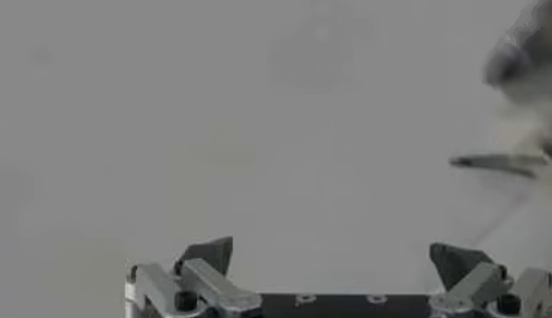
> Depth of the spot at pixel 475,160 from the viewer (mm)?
Maybe 664mm.
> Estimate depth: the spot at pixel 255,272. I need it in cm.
Around 66.7cm.
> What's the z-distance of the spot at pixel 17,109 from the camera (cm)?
Looks like 64.4cm.
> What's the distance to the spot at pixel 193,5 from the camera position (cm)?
Estimated at 64.1cm.
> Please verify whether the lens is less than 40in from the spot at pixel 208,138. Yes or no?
Yes.
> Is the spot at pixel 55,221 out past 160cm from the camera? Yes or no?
No.
